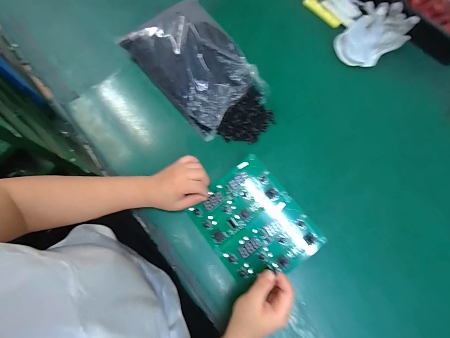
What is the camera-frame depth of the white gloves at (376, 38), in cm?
53.8
